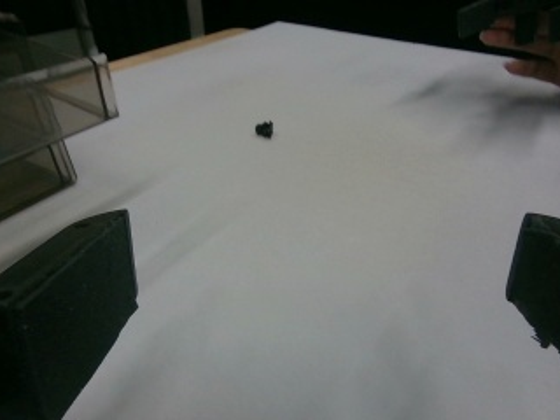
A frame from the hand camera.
viewer distance to point (408, 398) - 14.2 centimetres
table pixel - (203, 221)
